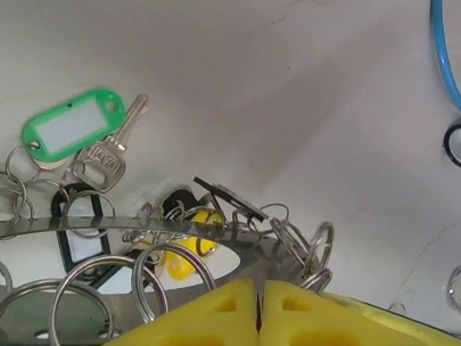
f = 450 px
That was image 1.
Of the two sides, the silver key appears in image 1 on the left.
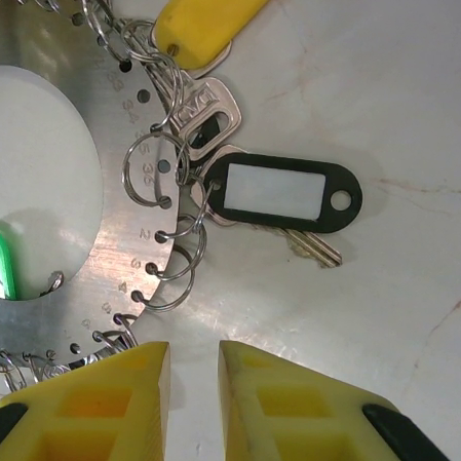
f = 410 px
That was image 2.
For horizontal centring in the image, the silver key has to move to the left.
